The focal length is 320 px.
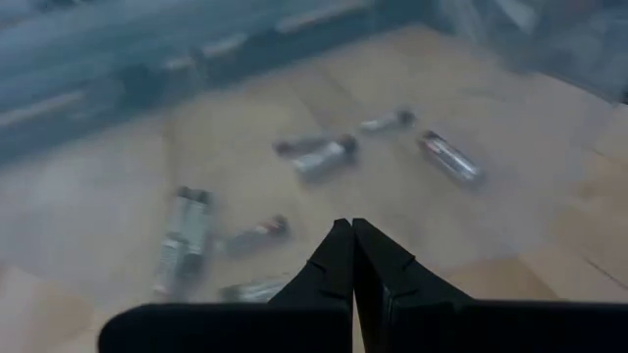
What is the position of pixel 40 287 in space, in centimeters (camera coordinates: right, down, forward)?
(-18.5, 7.3, 21.2)

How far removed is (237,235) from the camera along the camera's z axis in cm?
20.9

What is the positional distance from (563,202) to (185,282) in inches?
8.78

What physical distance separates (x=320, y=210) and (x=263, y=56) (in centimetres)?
25.7

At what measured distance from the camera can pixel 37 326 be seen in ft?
0.624

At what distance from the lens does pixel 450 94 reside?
27.7 centimetres

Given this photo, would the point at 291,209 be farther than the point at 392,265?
Yes

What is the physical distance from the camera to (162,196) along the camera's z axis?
0.257 meters

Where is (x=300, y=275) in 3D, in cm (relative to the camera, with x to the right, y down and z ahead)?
(-0.3, 2.0, 6.8)

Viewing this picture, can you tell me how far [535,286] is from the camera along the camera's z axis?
0.482ft

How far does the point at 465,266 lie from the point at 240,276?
4.86 inches

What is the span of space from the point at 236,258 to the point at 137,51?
0.303m

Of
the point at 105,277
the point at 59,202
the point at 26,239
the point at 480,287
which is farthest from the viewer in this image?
the point at 59,202

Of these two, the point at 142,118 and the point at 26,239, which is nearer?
the point at 26,239

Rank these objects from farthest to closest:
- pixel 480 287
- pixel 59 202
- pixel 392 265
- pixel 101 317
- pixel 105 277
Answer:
pixel 59 202 > pixel 105 277 > pixel 101 317 > pixel 480 287 > pixel 392 265

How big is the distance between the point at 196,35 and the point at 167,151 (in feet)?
0.520

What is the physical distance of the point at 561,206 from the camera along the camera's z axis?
0.174 m

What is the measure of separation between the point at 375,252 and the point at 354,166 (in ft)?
0.523

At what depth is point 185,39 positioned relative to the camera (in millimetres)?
373

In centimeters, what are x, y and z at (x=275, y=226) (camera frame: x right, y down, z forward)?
(-2.7, 3.1, 20.9)

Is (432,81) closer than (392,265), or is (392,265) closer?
(392,265)

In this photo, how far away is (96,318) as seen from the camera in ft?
0.606

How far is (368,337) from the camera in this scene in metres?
0.080
